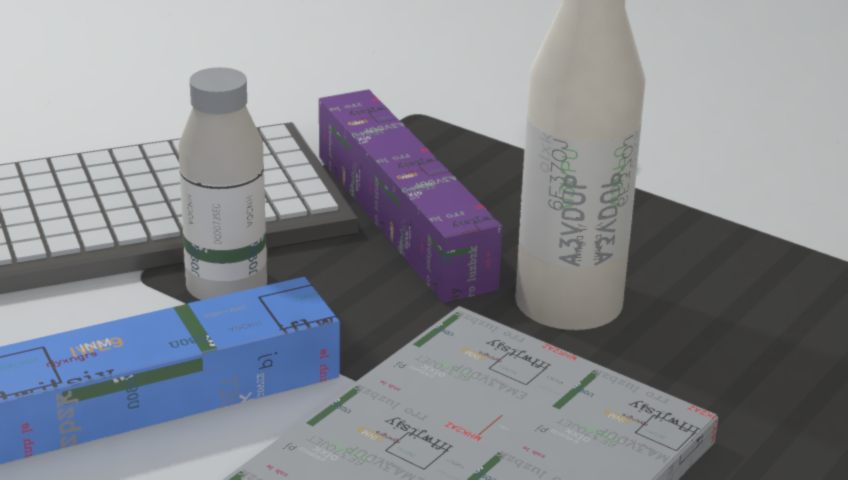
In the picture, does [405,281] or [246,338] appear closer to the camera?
[246,338]

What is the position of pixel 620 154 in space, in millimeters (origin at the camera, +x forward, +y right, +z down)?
(862, 101, -44)

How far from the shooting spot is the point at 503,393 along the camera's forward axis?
2.726ft

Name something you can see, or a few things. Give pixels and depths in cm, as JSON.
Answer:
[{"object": "box", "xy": [410, 196], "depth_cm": 94.5}]

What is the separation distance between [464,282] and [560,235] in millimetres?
72

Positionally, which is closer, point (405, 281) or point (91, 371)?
point (91, 371)

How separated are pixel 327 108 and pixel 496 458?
1.073ft

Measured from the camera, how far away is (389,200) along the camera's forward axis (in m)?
0.973

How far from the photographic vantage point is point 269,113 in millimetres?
1130

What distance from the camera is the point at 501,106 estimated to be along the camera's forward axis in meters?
1.148

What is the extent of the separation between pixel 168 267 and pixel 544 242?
220 mm

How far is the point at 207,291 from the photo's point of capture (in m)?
0.922

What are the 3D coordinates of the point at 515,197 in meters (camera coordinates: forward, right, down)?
(1.036, 0.057, -0.026)

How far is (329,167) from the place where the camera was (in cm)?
105.8

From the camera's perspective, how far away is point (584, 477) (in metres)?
0.776

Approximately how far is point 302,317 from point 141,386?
3.52 inches

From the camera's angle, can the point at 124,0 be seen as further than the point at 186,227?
Yes

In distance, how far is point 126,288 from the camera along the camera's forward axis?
938 mm
